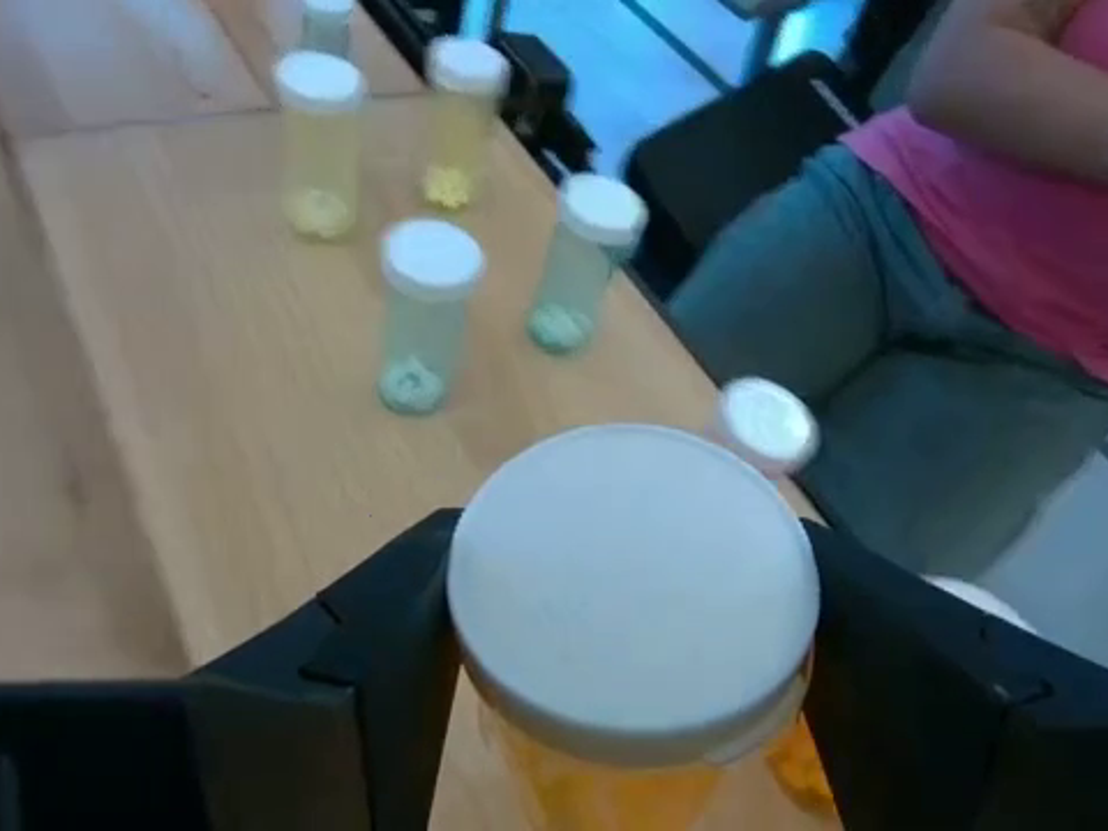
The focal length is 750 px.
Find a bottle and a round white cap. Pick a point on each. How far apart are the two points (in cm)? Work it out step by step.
Bottle: pixel (605, 215), depth ~ 23.2 cm
Round white cap: pixel (635, 575), depth ~ 9.1 cm
Difference in the image plane ~ 8.3 cm
Depth difference = 23.2 - 9.1 = 14.1 cm
Total distance = sqrt(difference in the image plane**2 + depth difference**2) = sqrt(8.3**2 + 14.1**2) = 16.4 cm
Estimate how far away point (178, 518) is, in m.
0.21
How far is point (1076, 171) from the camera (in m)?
0.56
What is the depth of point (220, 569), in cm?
20.1
